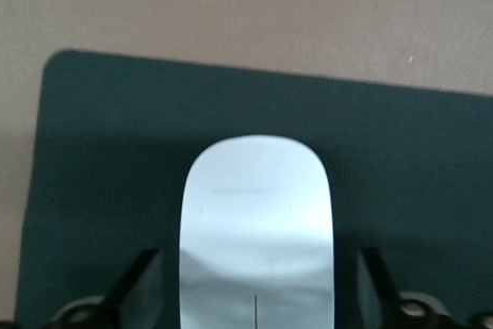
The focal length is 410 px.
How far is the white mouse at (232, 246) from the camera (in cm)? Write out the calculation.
Physical size ≈ 5.7 cm
Edge pixels: (179, 246), (332, 246)
Size in pixels = 332 - 179 = 153 px
Distance = focal length · physical size / size in pixels = 410 · 5.7 / 153 = 15.3 cm
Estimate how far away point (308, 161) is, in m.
0.16
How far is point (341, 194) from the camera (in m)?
0.17
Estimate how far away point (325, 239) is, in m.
0.16
